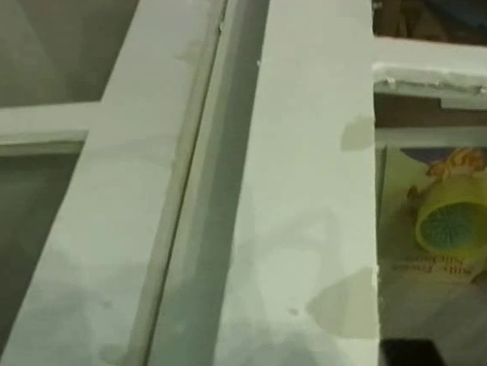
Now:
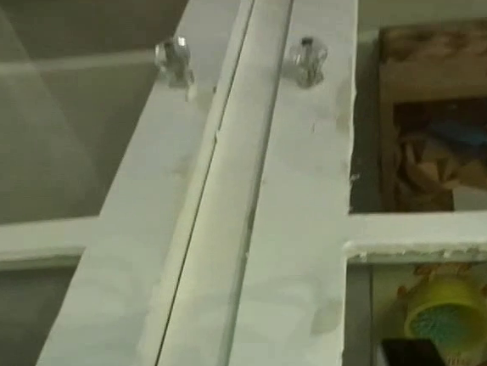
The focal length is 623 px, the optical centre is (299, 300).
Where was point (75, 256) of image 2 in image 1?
[76, 142]
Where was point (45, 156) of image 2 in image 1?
[29, 45]
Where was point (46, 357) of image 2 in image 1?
[53, 240]
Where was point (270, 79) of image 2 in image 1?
out of view
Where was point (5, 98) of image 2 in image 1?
out of view
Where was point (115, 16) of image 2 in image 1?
out of view
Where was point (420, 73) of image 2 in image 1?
out of view
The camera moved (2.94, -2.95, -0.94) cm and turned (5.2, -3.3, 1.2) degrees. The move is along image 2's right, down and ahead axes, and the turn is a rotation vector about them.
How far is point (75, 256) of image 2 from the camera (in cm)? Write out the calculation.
Same point in image 1: (76, 142)
Lens distortion: small
With the camera's turn undone = (76, 142) rotated by (-5.2, 3.3, -1.2) degrees = (117, 207)
Disparity in y = 207 - 256 = -49 px
Pixels from centre = 207 - 300 = -93 px
Depth = (focal length * move down - pixels from centre * move ahead) / disparity = (623 * (-2.95) - (-93) * (-0.94)) / (-49) = (-1837.85 - 87.42) / (-49) = -1925.27 / (-49) = 39.3 cm
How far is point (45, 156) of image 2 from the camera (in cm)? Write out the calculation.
Same point in image 1: (29, 45)
Lens distortion: small
With the camera's turn undone = (29, 45) rotated by (-5.2, 3.3, -1.2) degrees = (74, 119)
Disparity in y = 119 - 156 = -37 px
Pixels from centre = 119 - 300 = -181 px
Depth = (focal length * move down - pixels from centre * move ahead) / disparity = (623 * (-2.95) - (-181) * (-0.94)) / (-37) = (-1837.85 - 170.14) / (-37) = -2007.99 / (-37) = 54.3 cm
